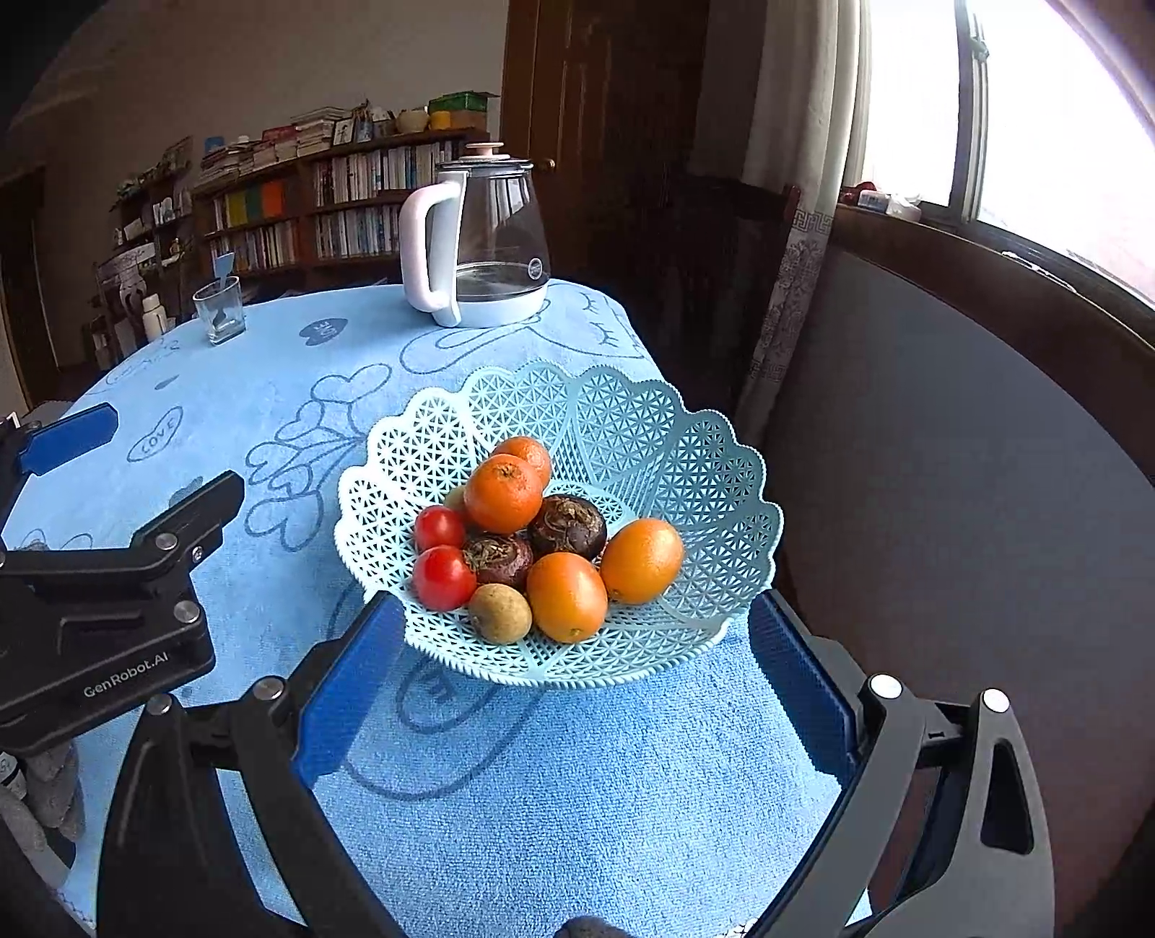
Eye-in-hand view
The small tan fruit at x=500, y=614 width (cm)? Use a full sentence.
In reality, the small tan fruit at x=500, y=614 is 2.7 cm wide.

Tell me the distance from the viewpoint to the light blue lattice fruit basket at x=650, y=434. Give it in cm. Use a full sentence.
In camera coordinates, the light blue lattice fruit basket at x=650, y=434 has a depth of 27.8 cm.

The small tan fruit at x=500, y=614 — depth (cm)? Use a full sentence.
In camera coordinates, the small tan fruit at x=500, y=614 has a depth of 17.3 cm.

